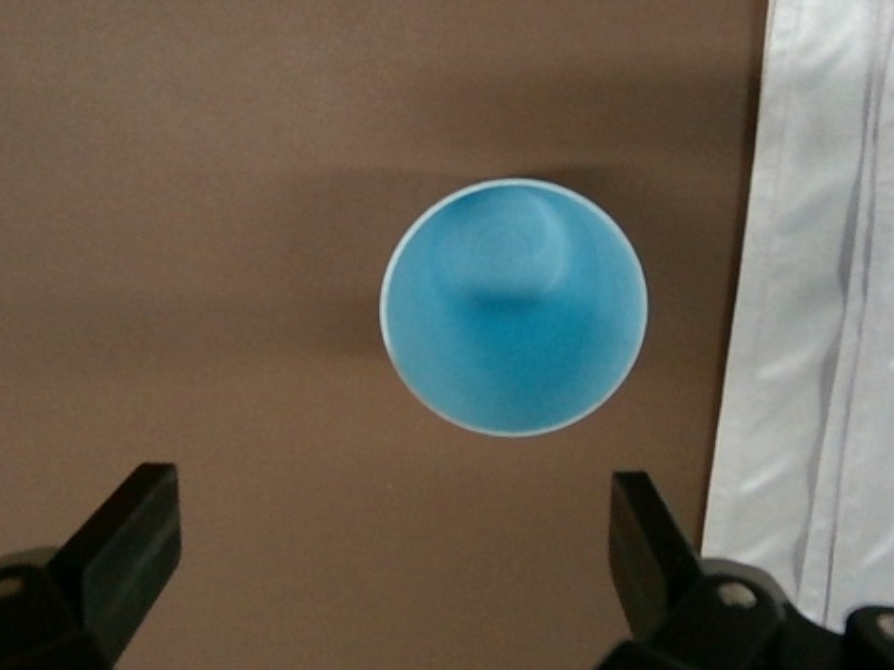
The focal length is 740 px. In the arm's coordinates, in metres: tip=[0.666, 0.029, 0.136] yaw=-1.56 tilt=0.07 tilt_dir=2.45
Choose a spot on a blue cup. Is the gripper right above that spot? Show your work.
Blue cup: at (515, 293)
Spot straight below the gripper: (432, 332)
Offset right in the picture ≈ 0.033 m
Offset up in the picture ≈ 0.016 m
Picture right, in the arm's axes = (cos(yaw), sin(yaw)) = (cos(-1.56), sin(-1.56)) = (0.011, -1.000)
Picture up, in the arm's axes = (-sin(yaw), cos(yaw)) = (1.000, 0.011)
Move = offset right · picture right + offset up · picture up = 0.033 · (0.011, -1.000) + 0.016 · (1.000, 0.011) = (0.016, -0.033) m
New position = tip + move = (0.666, 0.029) + (0.016, -0.033) = (0.682, -0.004) m
Distance to move = √(0.016² + (-0.033)²) = 0.037 m
Lined up (within 0.02 m)? 0.037 ≥ 0.02, so no
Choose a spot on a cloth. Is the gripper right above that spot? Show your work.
Cloth: at (877, 479)
Spot straight below the gripper: (432, 332)
Offset right in the picture ≈ 0.181 m
Offset up in the picture ≈ -0.064 m
Picture right, in the arm's axes = (cos(yaw), sin(yaw)) = (cos(-1.56), sin(-1.56)) = (0.011, -1.000)
Picture up, in the arm's axes = (-sin(yaw), cos(yaw)) = (1.000, 0.011)
Move = offset right · picture right + offset up · picture up = 0.181 · (0.011, -1.000) + (-0.064) · (1.000, 0.011) = (-0.062, -0.182) m
New position = tip + move = (0.666, 0.029) + (-0.062, -0.182) = (0.604, -0.153) m
Distance to move = √((-0.062)² + (-0.182)²) = 0.192 m
Lined up (within 0.02 m)? 0.192 ≥ 0.02, so no
